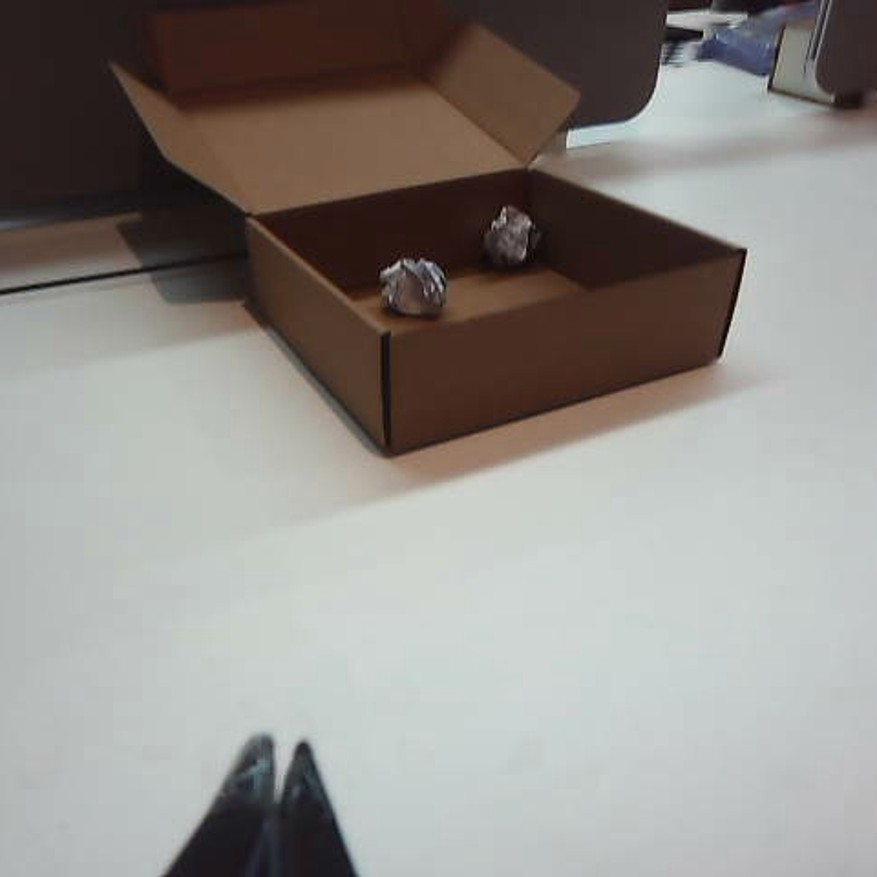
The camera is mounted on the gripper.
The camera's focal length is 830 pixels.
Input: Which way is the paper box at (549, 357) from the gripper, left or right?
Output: right
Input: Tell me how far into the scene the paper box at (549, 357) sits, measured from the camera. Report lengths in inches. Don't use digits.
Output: sixteen inches
